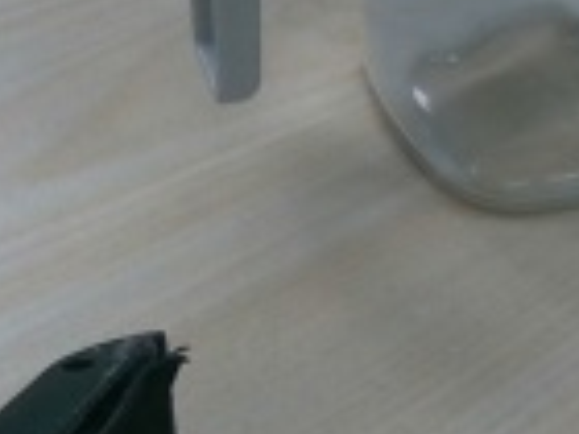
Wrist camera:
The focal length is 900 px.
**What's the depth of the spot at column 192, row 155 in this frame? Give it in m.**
0.197 meters

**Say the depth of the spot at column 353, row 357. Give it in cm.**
15.7 centimeters

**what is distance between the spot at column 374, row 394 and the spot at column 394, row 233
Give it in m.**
0.039 meters

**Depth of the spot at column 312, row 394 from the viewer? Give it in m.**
0.152 meters

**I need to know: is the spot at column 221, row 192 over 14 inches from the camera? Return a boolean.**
false

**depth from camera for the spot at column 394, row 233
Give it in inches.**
7.0 inches

